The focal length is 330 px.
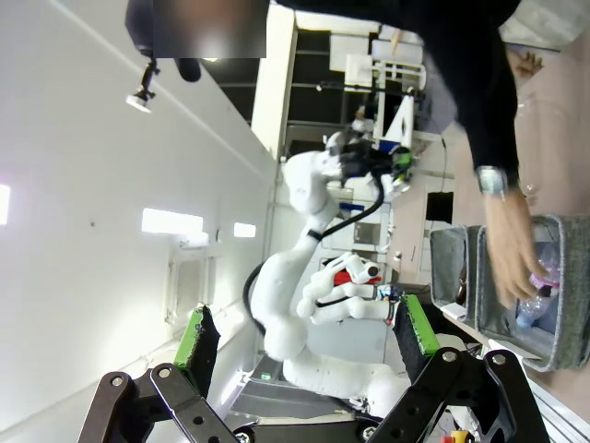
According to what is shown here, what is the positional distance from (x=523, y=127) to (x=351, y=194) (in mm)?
5329

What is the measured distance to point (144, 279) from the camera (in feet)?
7.660

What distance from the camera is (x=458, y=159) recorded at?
103.4 cm

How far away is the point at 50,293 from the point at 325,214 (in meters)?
1.503

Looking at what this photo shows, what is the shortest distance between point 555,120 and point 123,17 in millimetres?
2253

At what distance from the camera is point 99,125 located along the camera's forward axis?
1697mm

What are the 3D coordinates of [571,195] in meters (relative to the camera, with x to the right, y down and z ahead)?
(0.464, -0.055, 0.427)

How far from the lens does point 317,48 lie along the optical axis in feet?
20.532

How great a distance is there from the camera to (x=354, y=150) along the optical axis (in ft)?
2.795

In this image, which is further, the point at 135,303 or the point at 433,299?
the point at 135,303

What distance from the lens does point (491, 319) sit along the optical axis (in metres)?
0.593

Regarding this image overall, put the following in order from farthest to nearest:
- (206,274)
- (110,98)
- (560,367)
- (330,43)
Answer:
(330,43) → (206,274) → (110,98) → (560,367)

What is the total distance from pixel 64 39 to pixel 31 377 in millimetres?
1744

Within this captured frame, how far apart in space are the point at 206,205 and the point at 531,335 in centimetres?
320.7

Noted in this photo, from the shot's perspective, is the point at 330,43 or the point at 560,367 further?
the point at 330,43

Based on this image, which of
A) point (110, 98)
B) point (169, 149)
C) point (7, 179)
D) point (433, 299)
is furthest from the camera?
point (169, 149)

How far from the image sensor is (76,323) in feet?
5.280

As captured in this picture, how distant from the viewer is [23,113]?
1119 millimetres

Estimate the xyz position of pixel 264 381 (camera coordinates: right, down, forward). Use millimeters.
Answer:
(-513, 2503, 5077)

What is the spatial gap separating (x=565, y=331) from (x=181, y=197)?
2.891 m

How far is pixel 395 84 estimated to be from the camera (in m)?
4.906

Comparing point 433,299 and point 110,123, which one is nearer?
point 433,299

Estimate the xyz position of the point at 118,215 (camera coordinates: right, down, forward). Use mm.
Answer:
(-1165, -82, 1999)
